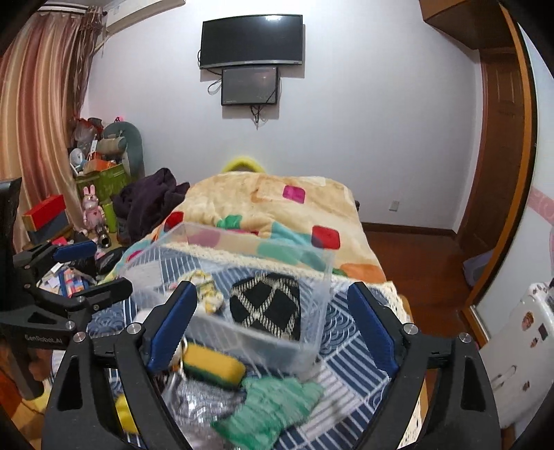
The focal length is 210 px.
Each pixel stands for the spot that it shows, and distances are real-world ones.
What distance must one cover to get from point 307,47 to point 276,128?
678 millimetres

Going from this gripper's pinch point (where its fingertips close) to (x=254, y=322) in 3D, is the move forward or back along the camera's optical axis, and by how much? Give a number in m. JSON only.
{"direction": "forward", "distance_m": 0.105}

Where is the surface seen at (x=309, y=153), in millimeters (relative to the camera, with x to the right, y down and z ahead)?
(281, -559, 1473)

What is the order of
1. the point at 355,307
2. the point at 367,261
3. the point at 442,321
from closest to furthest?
the point at 355,307 → the point at 367,261 → the point at 442,321

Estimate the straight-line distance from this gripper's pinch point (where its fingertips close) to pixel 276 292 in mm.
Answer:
134

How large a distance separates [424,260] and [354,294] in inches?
68.90

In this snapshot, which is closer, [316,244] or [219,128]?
[316,244]

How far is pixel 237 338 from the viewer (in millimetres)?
184

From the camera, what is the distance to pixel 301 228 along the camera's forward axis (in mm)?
629

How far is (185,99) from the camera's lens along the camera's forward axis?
4.308 ft

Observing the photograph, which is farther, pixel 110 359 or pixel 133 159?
pixel 133 159

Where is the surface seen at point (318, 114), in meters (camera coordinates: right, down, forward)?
(0.335, -0.815, 1.324)

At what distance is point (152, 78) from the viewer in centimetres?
120.8

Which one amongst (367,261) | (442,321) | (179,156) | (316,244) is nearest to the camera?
(367,261)

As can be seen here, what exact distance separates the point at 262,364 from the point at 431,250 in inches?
75.25

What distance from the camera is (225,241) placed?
35.1 centimetres

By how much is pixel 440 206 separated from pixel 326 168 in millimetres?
1222

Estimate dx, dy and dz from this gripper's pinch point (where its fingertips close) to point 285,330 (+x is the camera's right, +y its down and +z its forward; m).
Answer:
(0.015, 0.073, 0.087)

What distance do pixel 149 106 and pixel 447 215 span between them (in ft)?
9.48

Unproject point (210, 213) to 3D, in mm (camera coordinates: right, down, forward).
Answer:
(-208, -59, 719)

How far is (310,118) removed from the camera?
53.05 inches

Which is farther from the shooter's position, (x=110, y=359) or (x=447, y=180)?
(x=447, y=180)

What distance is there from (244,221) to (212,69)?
130.1cm

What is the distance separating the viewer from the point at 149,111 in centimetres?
135.1

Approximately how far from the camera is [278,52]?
106.6 cm

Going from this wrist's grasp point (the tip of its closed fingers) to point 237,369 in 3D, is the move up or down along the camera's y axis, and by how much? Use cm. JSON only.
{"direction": "down", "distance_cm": 9.9}

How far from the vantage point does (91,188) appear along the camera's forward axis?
834 millimetres
